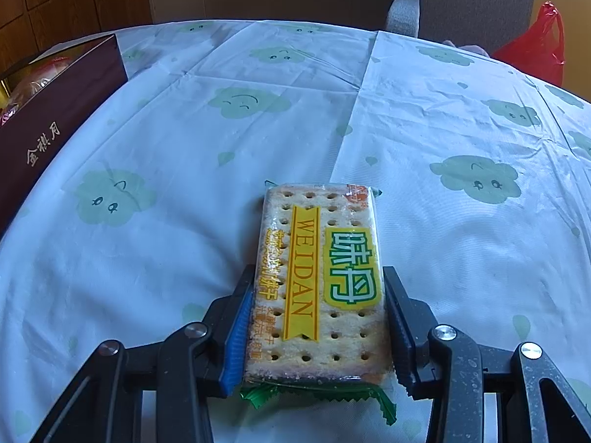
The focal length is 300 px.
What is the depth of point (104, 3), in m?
1.02
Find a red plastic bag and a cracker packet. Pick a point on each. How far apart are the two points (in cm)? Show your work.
Red plastic bag: at (535, 53), depth ≈ 45.0 cm
Cracker packet: at (320, 332), depth ≈ 9.1 cm
Difference across the image ≈ 55.5 cm
Depth difference = 45.0 − 9.1 = 35.9 cm
Total distance = √(difference across the image² + depth difference²) = √(55.5² + 35.9²) = 66.1 cm
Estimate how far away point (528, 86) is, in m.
0.28
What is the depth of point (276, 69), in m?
0.26
